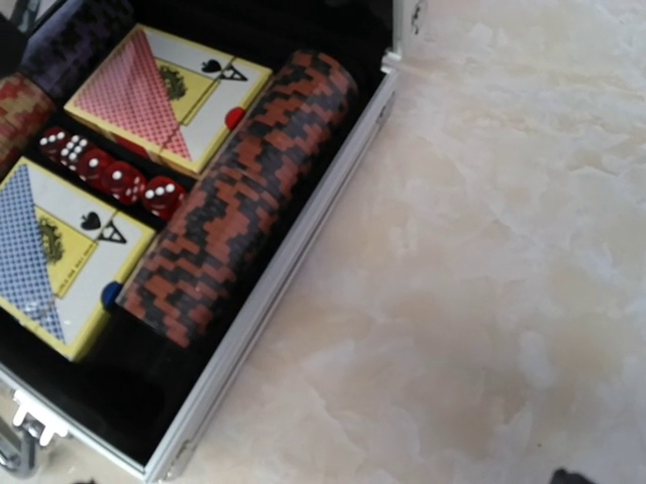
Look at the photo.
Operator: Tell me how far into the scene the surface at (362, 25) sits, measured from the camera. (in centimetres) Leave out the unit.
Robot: 22.6
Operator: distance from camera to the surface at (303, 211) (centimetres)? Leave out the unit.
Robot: 20.6
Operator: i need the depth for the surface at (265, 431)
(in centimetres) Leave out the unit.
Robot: 20.5
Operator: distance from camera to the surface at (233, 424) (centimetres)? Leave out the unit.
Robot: 20.7
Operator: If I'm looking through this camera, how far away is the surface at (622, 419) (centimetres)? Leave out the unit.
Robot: 19.6
